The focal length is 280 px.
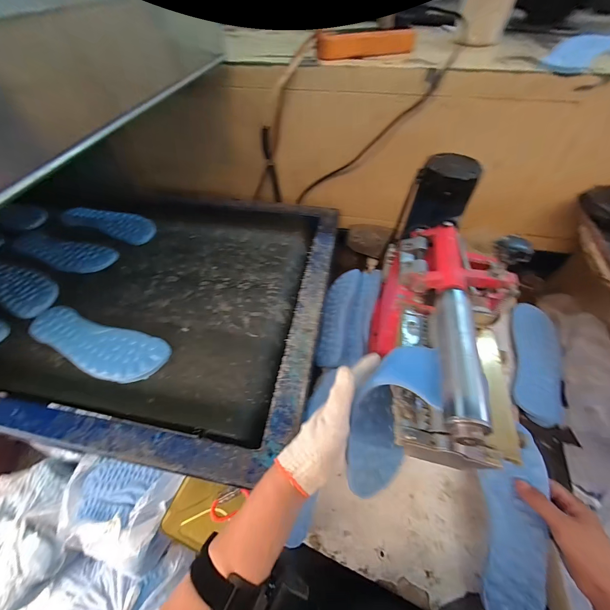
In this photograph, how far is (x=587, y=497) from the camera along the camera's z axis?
0.542 metres

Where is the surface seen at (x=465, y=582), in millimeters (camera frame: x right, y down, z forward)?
(212, 367, 367)

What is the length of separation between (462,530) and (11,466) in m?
1.366

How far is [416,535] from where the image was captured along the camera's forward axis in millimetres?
395

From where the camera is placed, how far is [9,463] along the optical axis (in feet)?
3.093

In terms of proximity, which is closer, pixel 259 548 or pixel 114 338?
pixel 259 548

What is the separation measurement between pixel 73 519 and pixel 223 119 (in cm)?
101.6

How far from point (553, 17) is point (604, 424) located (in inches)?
33.22

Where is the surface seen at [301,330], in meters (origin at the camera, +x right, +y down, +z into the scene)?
(-0.006, 0.044, 0.466)

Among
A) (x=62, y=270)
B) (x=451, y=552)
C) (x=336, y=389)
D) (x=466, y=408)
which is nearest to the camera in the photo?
(x=466, y=408)

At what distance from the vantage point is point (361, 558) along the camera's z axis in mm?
382

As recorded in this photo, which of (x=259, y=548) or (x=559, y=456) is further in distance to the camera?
(x=559, y=456)

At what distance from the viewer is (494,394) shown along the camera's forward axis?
31.1 cm

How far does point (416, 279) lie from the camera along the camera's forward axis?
373 mm

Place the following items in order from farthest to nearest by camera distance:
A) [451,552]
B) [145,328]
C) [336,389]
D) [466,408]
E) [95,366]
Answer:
[145,328]
[95,366]
[451,552]
[336,389]
[466,408]

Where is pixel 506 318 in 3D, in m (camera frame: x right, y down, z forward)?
(0.430, 0.030, 0.592)

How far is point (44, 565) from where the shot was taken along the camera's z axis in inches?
26.63

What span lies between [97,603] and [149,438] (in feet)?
2.118

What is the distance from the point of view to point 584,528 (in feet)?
1.022

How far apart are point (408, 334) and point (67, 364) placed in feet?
1.750

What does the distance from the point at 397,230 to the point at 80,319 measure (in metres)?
0.607

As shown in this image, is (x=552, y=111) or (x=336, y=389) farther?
(x=552, y=111)

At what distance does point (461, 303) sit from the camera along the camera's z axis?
32.3 cm
